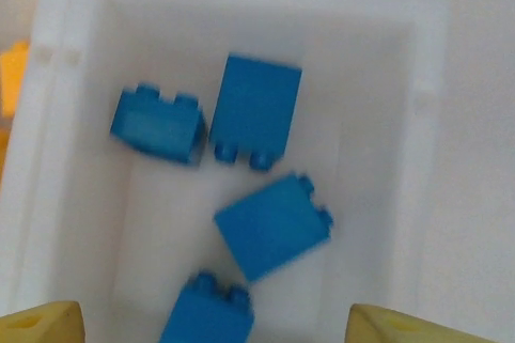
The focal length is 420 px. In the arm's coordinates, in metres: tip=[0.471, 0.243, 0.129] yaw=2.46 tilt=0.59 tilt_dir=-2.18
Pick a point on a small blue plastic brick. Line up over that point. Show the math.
Small blue plastic brick: at (205, 333)
Where the gripper would land: (224, 271)
Error right in the image ≈ -0.007 m
Error up in the image ≈ -0.021 m
Image right, in the arm's axes = (cos(yaw), sin(yaw)) = (cos(2.46), sin(2.46)) = (-0.777, 0.630)
Image up, in the arm's axes = (-sin(yaw), cos(yaw)) = (-0.630, -0.777)
Move = error right × image right + error up × image up = -0.007 × (-0.777, 0.630) + (-0.021) × (-0.630, -0.777) = (0.019, 0.012) m
Goal = tip + move = (0.471, 0.243) + (0.019, 0.012) = (0.490, 0.255) m
Length of the move = √(0.019² + 0.012²) = 0.022 m
Lined up before the move (within 0.02 m)? 0.022 ≥ 0.02, so no
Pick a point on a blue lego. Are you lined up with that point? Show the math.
Blue lego: at (258, 97)
Where the gripper would land: (224, 271)
Error right in the image ≈ 0.014 m
Error up in the image ≈ 0.073 m
Image right, in the arm's axes = (cos(yaw), sin(yaw)) = (cos(2.46), sin(2.46)) = (-0.777, 0.630)
Image up, in the arm's axes = (-sin(yaw), cos(yaw)) = (-0.630, -0.777)
Move = error right × image right + error up × image up = 0.014 × (-0.777, 0.630) + 0.073 × (-0.630, -0.777) = (-0.057, -0.048) m
Goal = tip + move = (0.471, 0.243) + (-0.057, -0.048) = (0.414, 0.195) m
Length of the move = √((-0.057)² + (-0.048)²) = 0.075 m
Lined up (within 0.02 m)? 0.075 ≥ 0.02, so no
